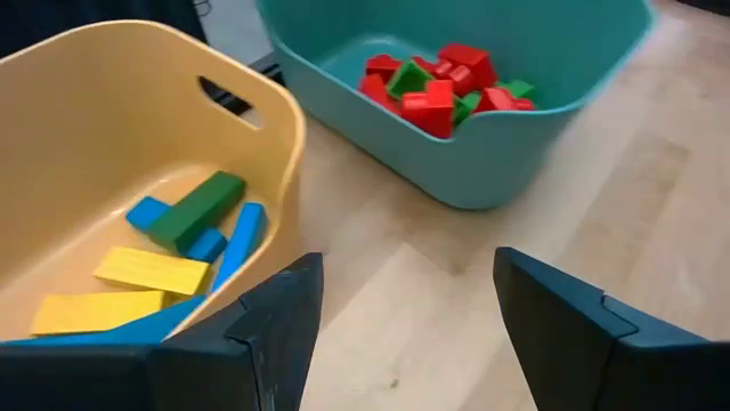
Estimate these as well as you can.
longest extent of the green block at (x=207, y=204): 72 millimetres.
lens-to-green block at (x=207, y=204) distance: 267 millimetres.
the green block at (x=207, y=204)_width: 29 millimetres.
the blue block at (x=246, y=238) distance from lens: 253 millimetres.
